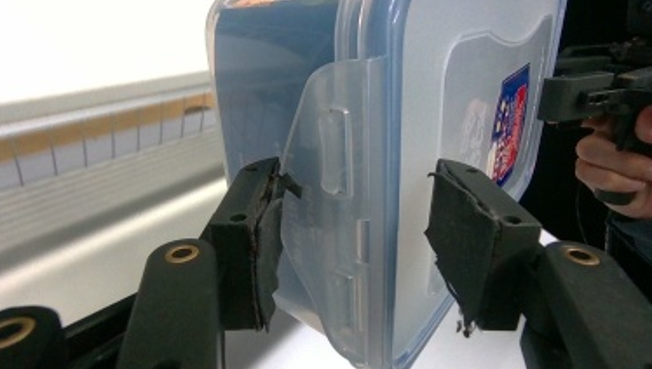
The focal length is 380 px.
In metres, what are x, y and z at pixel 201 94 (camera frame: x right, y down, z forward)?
(-0.145, -0.104, 0.436)

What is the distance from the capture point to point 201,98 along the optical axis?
1.434 ft

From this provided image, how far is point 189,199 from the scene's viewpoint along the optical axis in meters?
0.36

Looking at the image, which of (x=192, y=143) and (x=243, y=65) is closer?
(x=243, y=65)

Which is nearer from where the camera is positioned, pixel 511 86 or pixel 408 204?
pixel 408 204

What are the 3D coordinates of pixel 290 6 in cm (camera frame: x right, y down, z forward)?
(-0.9, -4.7, 9.8)

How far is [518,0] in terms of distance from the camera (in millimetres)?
172

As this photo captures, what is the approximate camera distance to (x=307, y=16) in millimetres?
95

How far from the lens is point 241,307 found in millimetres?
79

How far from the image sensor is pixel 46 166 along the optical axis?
336 mm

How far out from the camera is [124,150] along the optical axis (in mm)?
379

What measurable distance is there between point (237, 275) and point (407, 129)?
2.13 inches

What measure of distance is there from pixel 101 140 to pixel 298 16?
0.34 metres

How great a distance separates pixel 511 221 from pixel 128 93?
15.73 inches

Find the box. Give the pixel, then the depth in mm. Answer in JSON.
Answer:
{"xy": [440, 73], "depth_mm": 112}

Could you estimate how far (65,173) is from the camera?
0.34 m

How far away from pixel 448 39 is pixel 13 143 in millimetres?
364
